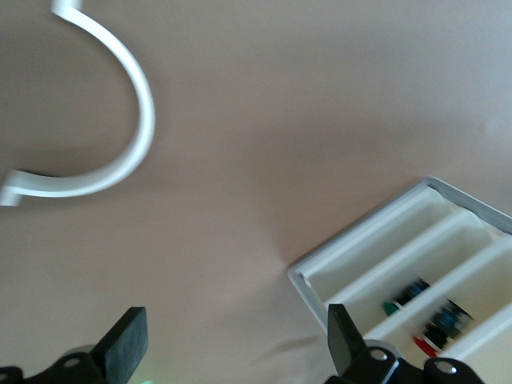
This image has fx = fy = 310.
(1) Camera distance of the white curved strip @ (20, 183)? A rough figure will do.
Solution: 27cm.
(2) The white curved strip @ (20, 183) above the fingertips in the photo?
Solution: Yes.
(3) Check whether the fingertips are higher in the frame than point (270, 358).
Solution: Yes.
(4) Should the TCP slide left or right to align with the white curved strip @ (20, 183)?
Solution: Left.
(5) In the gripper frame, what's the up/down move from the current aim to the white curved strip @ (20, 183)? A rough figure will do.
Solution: 6cm up.
